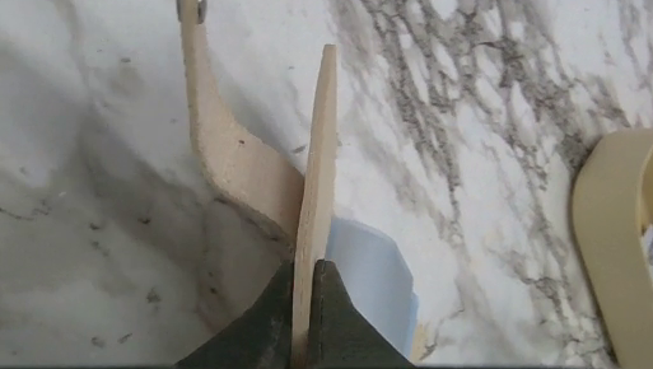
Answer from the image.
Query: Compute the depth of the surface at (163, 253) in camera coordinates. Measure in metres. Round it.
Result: Approximately 0.17 metres.
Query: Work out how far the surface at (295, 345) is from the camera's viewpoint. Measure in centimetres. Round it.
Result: I'd say 9 centimetres.
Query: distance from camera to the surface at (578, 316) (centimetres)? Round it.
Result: It's roughly 36 centimetres from the lens.
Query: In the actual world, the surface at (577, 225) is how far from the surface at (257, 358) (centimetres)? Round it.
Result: Best guess: 31 centimetres.
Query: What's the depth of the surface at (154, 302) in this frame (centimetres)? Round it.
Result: Its depth is about 17 centimetres.
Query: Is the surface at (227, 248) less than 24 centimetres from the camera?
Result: yes
